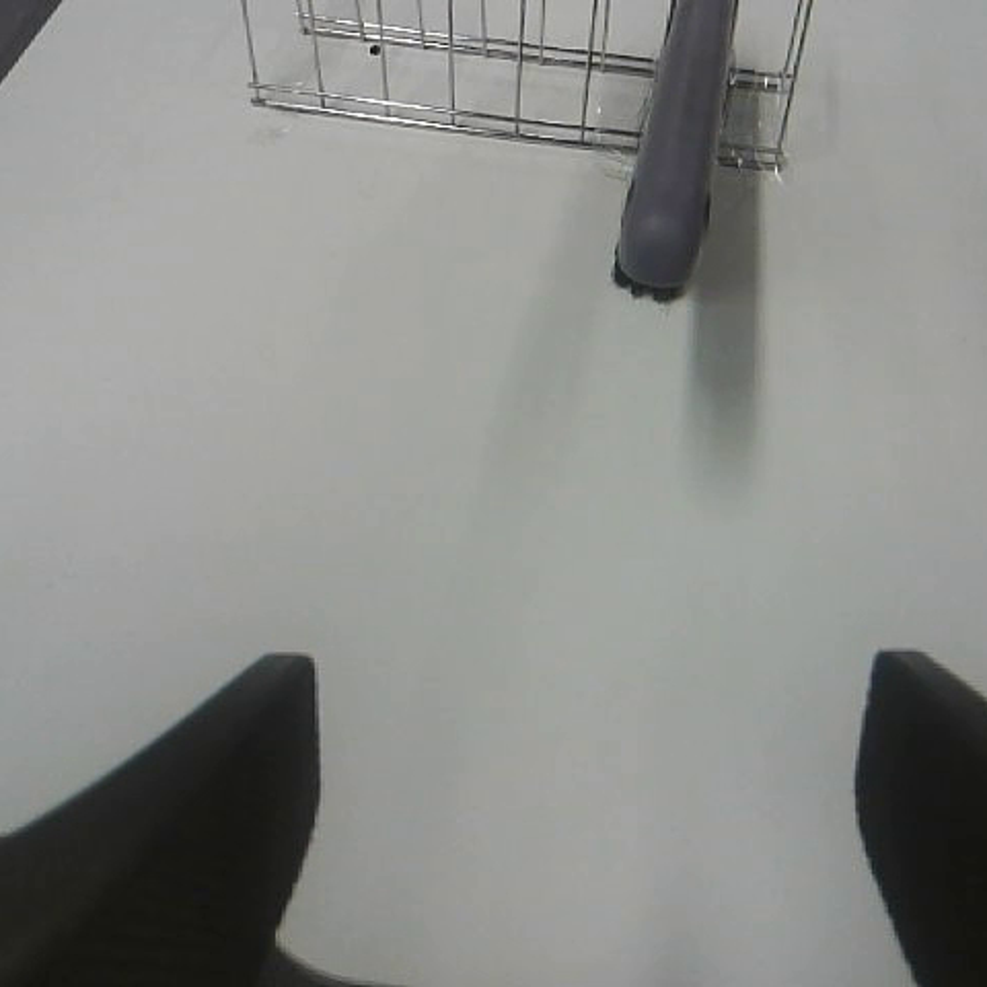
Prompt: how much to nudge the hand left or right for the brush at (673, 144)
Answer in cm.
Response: Right: 3.5 cm

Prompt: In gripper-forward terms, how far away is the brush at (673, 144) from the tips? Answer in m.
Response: Roughly 0.273 m

